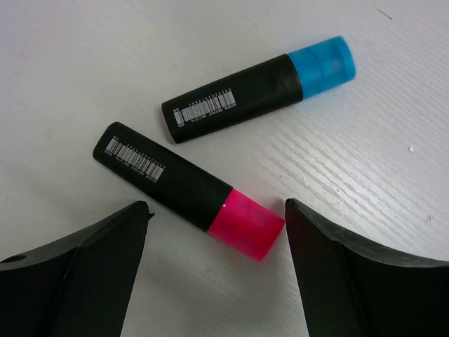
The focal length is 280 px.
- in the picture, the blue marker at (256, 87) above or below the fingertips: above
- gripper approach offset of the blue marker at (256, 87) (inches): 1.6
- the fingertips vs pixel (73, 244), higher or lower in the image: higher
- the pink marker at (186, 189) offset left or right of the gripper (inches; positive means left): 0.6
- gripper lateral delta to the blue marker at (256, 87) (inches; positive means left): -0.8
